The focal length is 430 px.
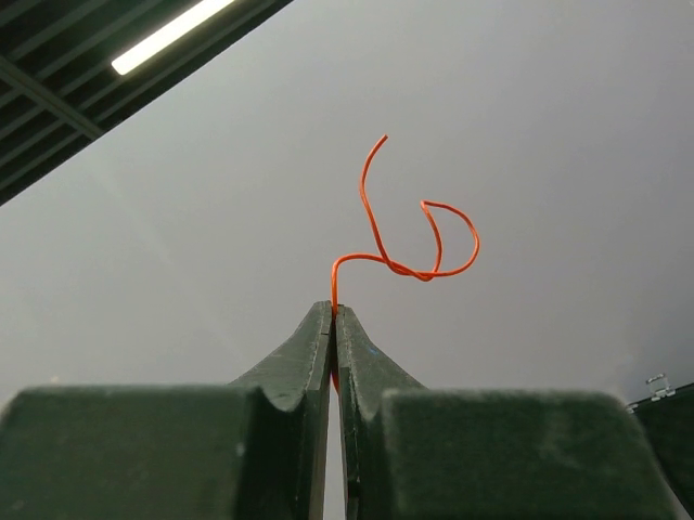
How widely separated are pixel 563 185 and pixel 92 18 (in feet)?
6.597

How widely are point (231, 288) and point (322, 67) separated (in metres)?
0.334

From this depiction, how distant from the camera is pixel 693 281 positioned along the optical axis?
592 millimetres

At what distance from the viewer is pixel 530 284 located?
1.934ft

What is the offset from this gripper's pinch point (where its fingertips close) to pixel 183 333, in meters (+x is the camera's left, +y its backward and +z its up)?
(0.205, -0.418, -0.075)

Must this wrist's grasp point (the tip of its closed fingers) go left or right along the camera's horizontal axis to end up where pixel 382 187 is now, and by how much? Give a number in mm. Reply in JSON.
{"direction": "right", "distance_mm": 62}

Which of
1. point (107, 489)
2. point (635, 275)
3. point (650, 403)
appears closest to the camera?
point (107, 489)

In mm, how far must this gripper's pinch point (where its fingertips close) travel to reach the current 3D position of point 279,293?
432

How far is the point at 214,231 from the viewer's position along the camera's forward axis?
576mm

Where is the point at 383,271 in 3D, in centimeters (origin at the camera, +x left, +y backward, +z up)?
(-6.1, -58.3, -1.0)

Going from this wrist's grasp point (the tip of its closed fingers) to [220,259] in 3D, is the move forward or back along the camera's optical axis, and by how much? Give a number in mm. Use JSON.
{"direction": "forward", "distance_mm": 425}

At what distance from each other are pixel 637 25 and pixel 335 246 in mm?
540

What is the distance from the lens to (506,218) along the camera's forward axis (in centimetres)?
59.4

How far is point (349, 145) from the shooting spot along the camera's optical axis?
1.939ft

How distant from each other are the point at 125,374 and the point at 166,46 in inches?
82.11

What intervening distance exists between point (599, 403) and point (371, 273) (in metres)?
0.549

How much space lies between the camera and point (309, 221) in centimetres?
58.2

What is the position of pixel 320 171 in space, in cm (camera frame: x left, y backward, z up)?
(2.5, -58.7, 12.7)

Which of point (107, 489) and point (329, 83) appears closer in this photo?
point (107, 489)

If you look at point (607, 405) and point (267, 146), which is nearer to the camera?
point (607, 405)

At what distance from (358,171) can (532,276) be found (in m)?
0.284

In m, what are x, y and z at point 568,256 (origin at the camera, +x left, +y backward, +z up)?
(-0.323, -0.593, 0.011)

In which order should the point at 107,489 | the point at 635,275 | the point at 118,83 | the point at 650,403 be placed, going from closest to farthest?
the point at 107,489 → the point at 650,403 → the point at 635,275 → the point at 118,83

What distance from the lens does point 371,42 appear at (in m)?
0.601

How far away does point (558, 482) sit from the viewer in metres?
0.030

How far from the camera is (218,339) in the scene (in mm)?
567

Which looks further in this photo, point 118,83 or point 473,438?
point 118,83
